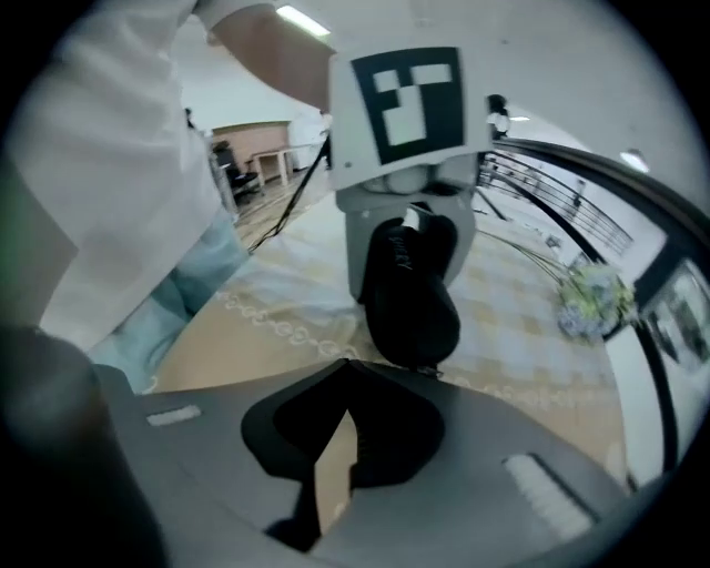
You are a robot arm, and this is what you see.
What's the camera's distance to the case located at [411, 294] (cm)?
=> 11.0 cm
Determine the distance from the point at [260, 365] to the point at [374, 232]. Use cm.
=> 15.0 cm
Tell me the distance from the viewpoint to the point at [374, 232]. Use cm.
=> 12.6 cm
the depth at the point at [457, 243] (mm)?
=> 128 mm
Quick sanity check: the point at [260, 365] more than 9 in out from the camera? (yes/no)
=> No
